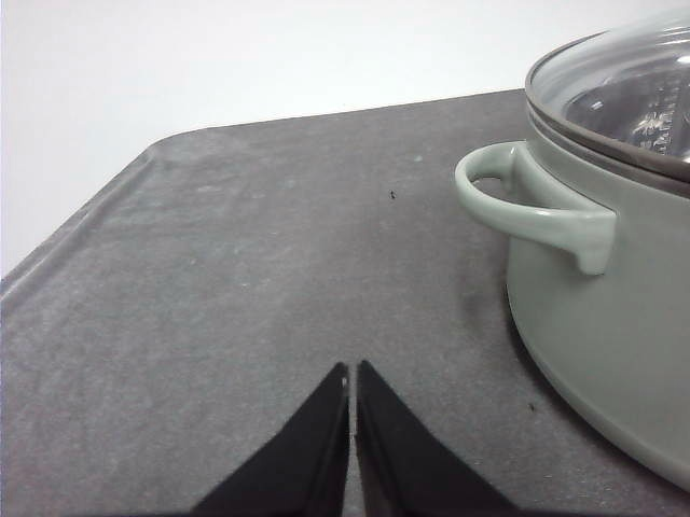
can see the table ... Yes.
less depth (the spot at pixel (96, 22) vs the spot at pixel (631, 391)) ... spot at pixel (631, 391)
